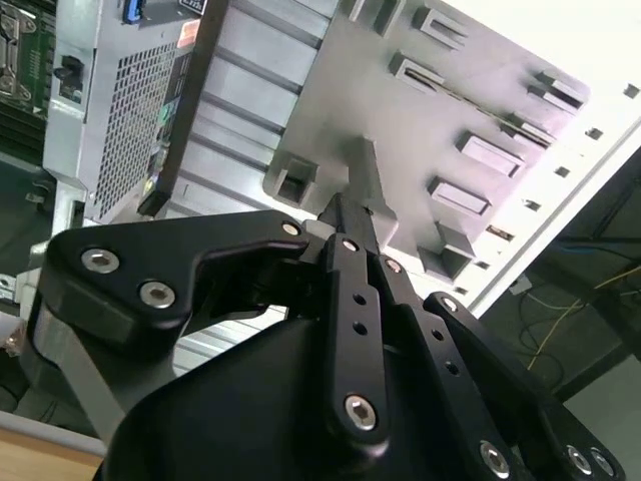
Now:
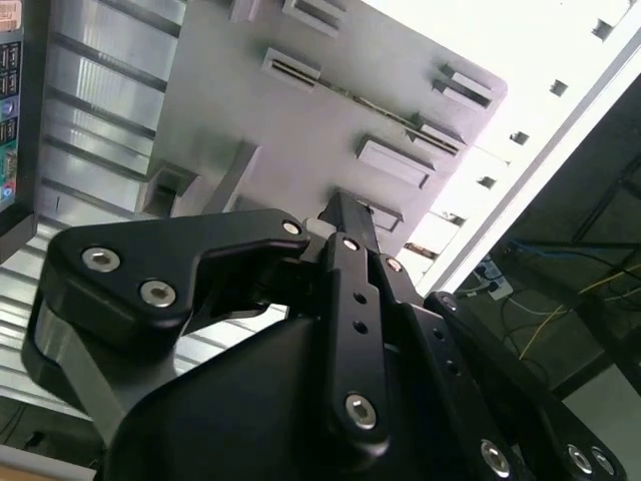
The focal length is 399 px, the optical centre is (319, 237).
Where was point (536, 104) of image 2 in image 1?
[612, 105]
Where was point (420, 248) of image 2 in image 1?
[498, 230]
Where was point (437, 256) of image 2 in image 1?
[512, 237]
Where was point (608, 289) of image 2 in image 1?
[624, 283]
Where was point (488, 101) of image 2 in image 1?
[580, 104]
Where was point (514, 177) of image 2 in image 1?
[587, 168]
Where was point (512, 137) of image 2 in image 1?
[587, 133]
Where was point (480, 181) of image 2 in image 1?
[556, 171]
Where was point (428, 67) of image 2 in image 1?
[525, 75]
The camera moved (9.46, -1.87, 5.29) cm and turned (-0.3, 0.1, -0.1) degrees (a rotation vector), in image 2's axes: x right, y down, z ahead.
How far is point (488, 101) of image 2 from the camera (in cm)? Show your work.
Same point in image 1: (580, 104)
Lens distortion: small
Corrected for the turn = (580, 104) rotated by (0.3, -0.1, 0.1) degrees = (580, 102)
Disparity in x = 580 - 488 = 92 px
Pixels from centre = 580 - 319 = 261 px
Depth = (focal length · move right - pixels from centre · move ahead) / disparity = (399 · 9.46 - 261 · 5.29) / 92 = (3774.54 - 1380.69) / 92 = 2393.85 / 92 = 26.0 cm
